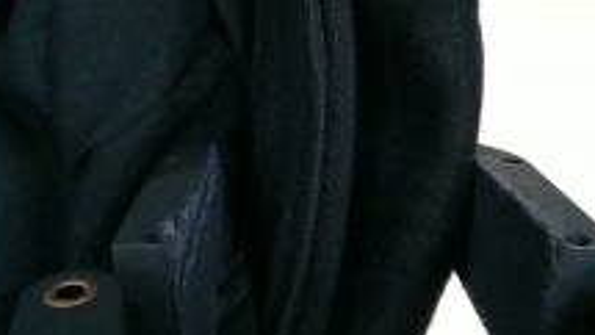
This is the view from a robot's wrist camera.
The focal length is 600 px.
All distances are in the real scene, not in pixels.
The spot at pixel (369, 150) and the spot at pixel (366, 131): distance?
0.3 cm

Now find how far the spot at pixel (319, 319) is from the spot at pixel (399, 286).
1.2 cm

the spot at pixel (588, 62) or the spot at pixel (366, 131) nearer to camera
the spot at pixel (366, 131)

